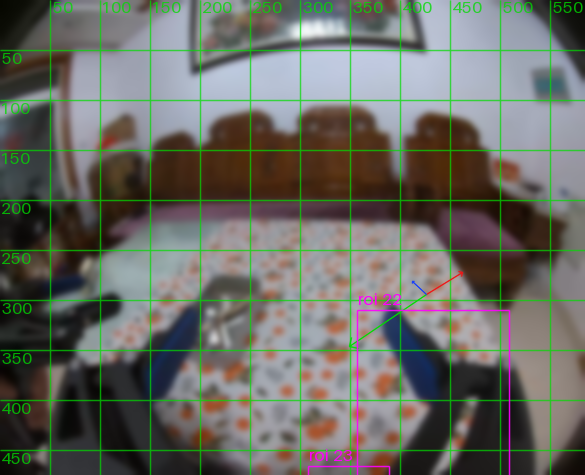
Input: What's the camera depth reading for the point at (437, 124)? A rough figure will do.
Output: ~43 in
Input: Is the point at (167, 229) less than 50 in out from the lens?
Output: yes
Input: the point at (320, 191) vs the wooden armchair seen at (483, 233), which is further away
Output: the point at (320, 191)
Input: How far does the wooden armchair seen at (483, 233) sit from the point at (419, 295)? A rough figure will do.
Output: ~32 in
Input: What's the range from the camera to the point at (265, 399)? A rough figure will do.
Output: ~11 in
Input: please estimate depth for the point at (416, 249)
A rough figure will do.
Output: ~25 in
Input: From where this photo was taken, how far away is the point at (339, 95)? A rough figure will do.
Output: ~49 in
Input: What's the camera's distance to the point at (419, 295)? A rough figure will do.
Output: ~18 in
